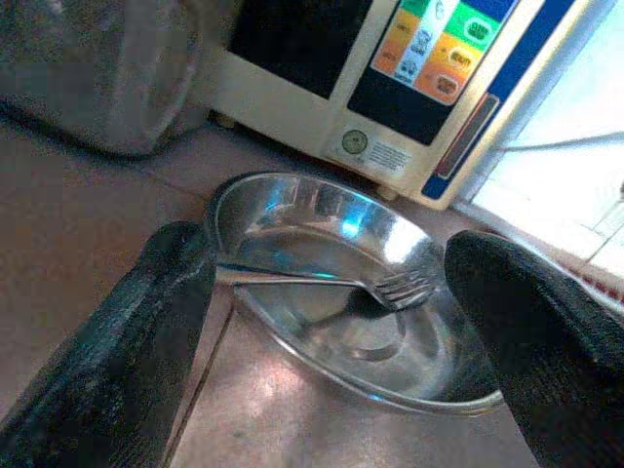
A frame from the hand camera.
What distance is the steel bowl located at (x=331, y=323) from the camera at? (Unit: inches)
Approx. 7.4 inches.
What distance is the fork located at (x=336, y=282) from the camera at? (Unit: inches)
Approx. 8.2 inches.
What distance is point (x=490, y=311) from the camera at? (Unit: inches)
Approx. 3.3 inches.
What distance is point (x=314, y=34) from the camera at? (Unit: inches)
Approx. 10.4 inches.
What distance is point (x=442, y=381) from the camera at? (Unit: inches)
Approx. 7.1 inches.
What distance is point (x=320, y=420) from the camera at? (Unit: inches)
Approx. 5.8 inches.
